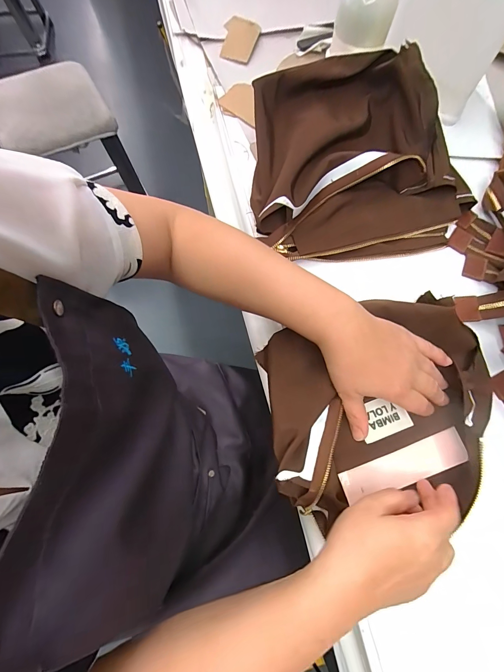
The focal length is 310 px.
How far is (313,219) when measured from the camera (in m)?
0.41

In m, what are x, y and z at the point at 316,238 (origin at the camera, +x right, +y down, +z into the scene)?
(0.084, -0.127, 0.401)

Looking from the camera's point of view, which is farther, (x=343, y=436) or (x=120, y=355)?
(x=343, y=436)

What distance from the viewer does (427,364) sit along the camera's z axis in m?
0.33

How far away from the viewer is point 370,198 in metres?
0.43

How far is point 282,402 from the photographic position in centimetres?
33.2

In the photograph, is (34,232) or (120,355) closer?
(34,232)

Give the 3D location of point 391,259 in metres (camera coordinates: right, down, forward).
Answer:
(0.190, -0.104, 0.418)

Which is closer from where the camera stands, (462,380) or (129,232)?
(129,232)

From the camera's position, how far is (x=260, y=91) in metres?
0.38

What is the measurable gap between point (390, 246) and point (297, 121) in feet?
0.66

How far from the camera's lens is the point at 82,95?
85.5cm

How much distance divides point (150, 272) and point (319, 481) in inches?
11.26

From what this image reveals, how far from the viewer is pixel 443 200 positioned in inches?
16.48

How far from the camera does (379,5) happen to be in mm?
468

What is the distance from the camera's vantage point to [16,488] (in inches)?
7.04

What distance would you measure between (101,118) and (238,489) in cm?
100.6

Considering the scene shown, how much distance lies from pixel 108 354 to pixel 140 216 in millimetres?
139

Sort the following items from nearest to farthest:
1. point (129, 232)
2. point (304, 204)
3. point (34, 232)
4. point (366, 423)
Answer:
point (34, 232)
point (129, 232)
point (366, 423)
point (304, 204)

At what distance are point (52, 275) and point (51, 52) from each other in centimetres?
266.1

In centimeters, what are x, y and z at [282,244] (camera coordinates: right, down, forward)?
(3.9, -11.8, 40.0)

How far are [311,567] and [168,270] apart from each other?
310 millimetres

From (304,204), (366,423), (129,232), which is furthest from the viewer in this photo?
(304,204)
